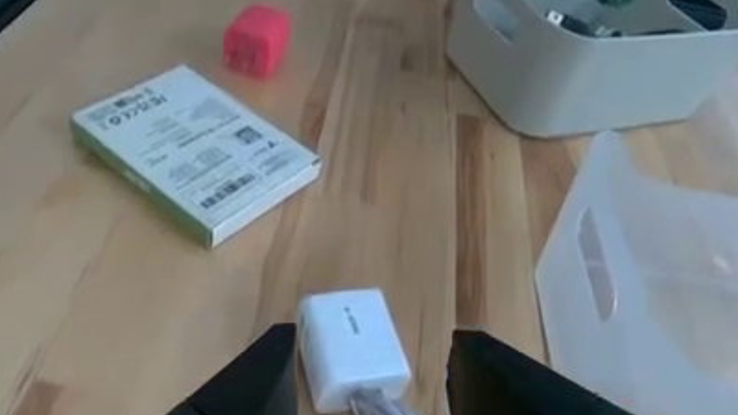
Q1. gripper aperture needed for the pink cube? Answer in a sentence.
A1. My estimate is 4.0 centimetres.

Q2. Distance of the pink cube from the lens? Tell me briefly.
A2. About 39.5 centimetres from the camera.

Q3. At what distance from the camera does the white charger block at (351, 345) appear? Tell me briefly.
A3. Roughly 24.8 centimetres.

